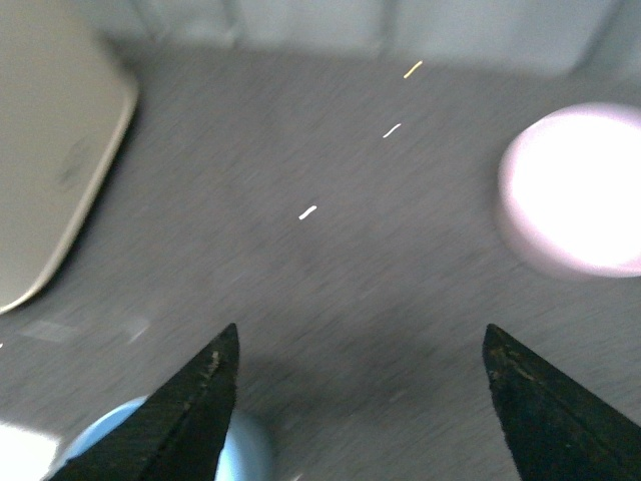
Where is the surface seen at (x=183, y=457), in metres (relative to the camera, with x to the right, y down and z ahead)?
(-0.024, 0.037, 0.070)

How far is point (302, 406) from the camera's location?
25.9 centimetres

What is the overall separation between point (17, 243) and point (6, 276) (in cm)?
2.3

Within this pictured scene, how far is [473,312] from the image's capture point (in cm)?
27.3

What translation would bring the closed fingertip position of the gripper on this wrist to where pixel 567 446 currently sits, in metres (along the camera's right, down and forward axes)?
(0.037, 0.014, -0.028)

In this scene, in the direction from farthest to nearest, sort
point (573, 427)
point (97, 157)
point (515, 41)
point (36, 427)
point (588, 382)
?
1. point (515, 41)
2. point (97, 157)
3. point (36, 427)
4. point (588, 382)
5. point (573, 427)

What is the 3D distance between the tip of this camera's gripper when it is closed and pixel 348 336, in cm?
17.8

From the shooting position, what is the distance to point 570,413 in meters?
0.071

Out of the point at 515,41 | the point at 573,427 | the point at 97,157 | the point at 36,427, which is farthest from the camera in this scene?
the point at 515,41

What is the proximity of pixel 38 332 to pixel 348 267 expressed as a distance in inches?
9.34

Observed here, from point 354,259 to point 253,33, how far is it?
9.93 inches

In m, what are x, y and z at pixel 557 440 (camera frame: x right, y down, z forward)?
(0.044, 0.037, 0.074)

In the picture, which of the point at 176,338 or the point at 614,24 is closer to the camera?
the point at 176,338

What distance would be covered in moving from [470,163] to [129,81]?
316mm

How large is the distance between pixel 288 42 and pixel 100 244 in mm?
252

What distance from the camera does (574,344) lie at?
259 millimetres

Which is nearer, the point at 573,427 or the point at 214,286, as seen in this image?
the point at 573,427

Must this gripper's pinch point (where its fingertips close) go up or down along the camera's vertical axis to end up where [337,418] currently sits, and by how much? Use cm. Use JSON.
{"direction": "down", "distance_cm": 8.8}

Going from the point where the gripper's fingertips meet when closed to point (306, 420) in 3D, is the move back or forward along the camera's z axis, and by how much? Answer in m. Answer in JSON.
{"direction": "forward", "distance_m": 0.155}

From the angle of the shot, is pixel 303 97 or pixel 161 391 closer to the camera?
pixel 161 391

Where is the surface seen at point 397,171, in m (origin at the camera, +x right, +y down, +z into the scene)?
(0.061, -0.059, 0.319)

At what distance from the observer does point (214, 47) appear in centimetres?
39.0

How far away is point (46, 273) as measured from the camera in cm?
29.4

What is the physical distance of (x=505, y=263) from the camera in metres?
0.283

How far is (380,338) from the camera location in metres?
0.271

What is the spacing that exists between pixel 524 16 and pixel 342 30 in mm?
153

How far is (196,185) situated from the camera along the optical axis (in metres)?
0.333
